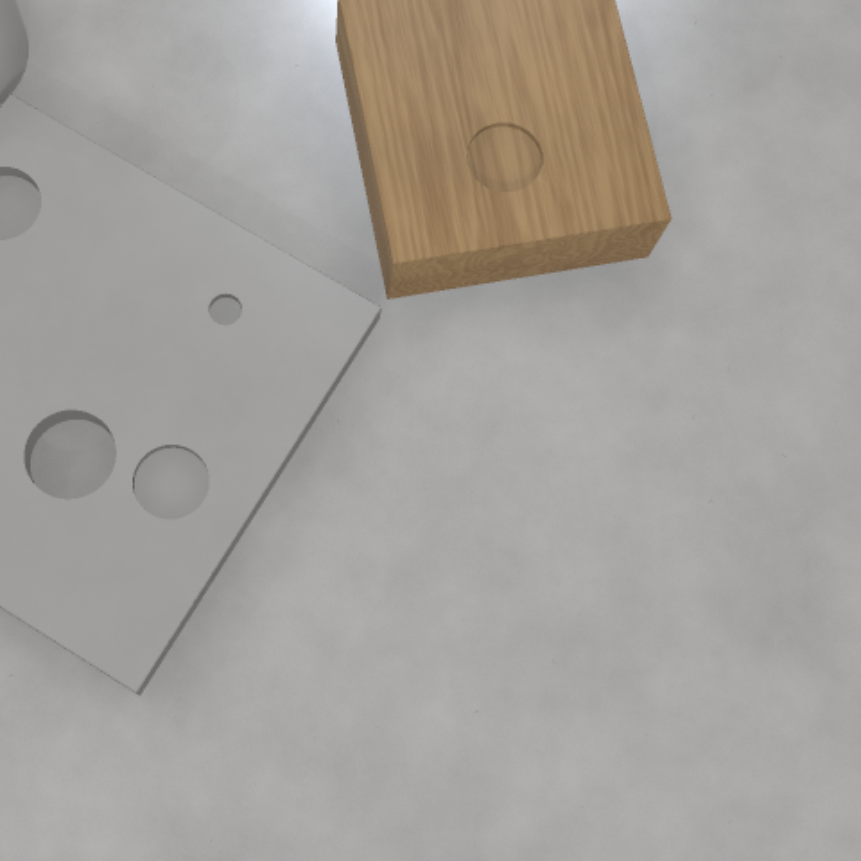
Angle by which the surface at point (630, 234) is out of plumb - 1 deg
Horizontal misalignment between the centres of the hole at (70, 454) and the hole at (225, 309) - 10.3 centimetres
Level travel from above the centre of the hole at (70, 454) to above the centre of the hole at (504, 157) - 24.9 centimetres
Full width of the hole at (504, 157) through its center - 3.6 centimetres
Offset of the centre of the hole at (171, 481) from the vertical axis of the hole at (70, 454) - 5.0 centimetres
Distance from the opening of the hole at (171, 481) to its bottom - 0.6 centimetres
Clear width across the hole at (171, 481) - 3.6 centimetres
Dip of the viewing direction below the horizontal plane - 74 deg
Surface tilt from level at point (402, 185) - 0 deg
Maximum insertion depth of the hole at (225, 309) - 0.5 centimetres
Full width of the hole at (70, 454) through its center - 4.4 centimetres
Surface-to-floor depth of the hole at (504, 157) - 0.4 centimetres
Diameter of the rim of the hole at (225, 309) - 1.6 centimetres
